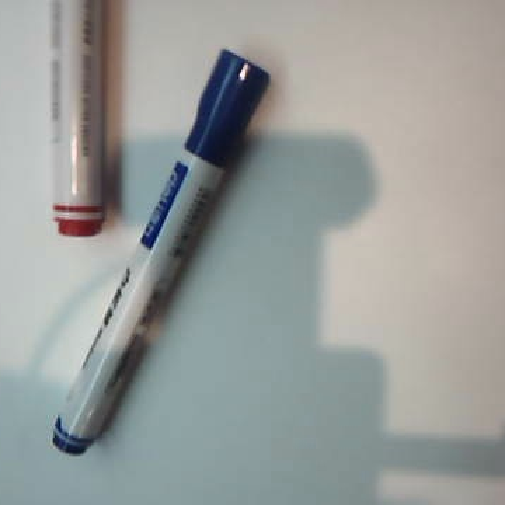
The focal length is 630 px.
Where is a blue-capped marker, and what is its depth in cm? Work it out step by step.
Position in the image: (155, 256)
Endpoints: (73, 455), (249, 60)
Size in the image = √((249 - 73)² + (455 - 60)²) = 432 px
Actual size ≈ 14.3 cm
Depth = focal length × actual size / size in the image = 630 × 14.3 / 432 = 20.9 cm
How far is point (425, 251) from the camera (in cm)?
20.4
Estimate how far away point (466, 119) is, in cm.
19.4
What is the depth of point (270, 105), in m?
0.202
